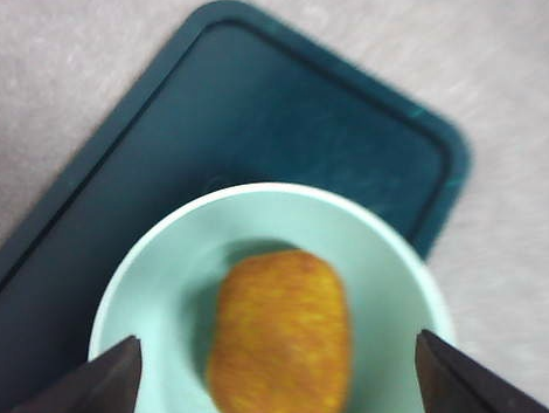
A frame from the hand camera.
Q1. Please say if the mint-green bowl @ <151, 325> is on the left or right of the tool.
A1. left

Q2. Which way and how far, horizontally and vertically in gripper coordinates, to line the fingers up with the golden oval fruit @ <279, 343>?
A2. 0.1 centimetres left; 3.6 centimetres down

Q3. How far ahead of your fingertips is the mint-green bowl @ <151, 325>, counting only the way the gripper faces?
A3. 7.8 centimetres

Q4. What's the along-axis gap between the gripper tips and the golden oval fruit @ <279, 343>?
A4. 5.7 centimetres

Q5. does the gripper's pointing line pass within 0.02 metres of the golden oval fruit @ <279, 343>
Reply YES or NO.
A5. NO

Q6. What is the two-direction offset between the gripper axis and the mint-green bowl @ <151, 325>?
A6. 5.2 centimetres left; 4.2 centimetres down

